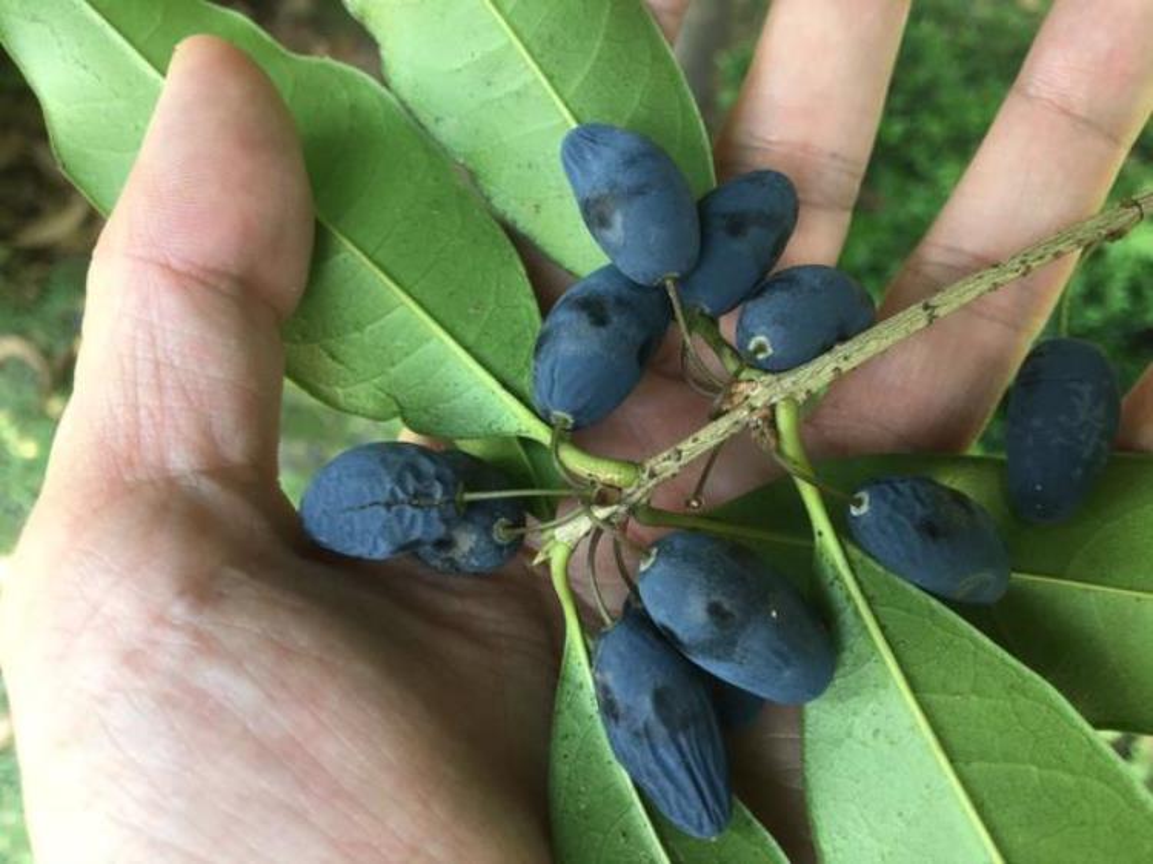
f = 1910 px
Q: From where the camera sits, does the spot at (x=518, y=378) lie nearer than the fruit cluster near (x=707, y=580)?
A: no
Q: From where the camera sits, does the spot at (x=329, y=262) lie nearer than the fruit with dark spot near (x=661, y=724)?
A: no
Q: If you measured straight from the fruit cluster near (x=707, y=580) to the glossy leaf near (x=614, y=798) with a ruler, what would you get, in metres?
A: about 0.035 m
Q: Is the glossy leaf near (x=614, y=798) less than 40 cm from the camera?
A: yes
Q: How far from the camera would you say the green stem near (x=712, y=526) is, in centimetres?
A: about 23.5 cm
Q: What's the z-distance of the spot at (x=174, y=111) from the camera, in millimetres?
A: about 240 mm
